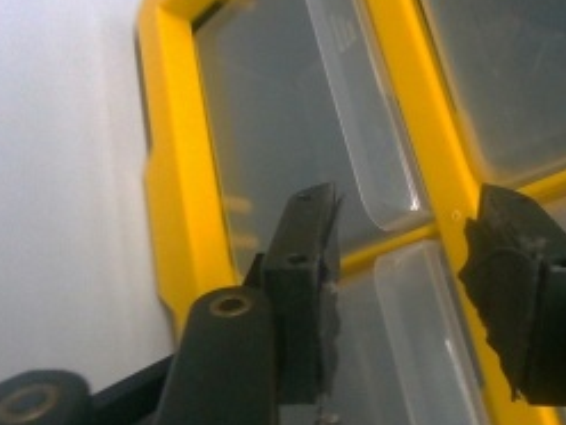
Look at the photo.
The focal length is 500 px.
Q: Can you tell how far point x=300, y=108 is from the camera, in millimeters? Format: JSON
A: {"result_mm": 162}
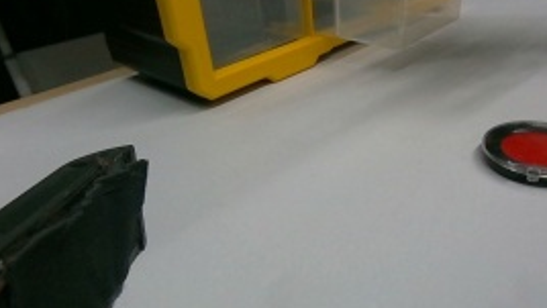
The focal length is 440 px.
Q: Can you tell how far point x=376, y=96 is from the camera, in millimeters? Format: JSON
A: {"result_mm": 337}
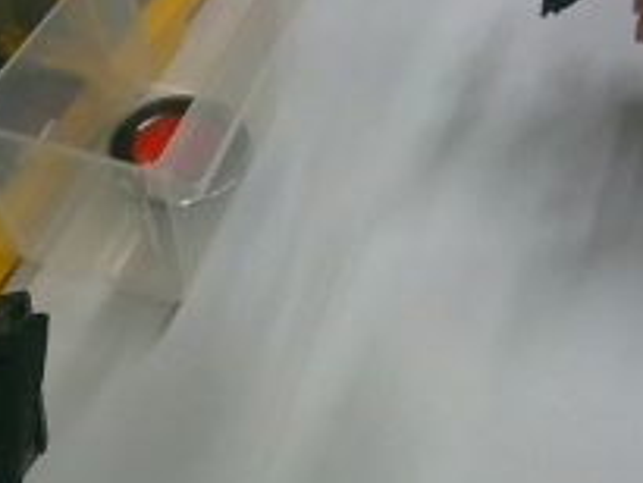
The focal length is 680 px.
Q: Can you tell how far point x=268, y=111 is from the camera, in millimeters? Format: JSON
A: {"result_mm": 361}
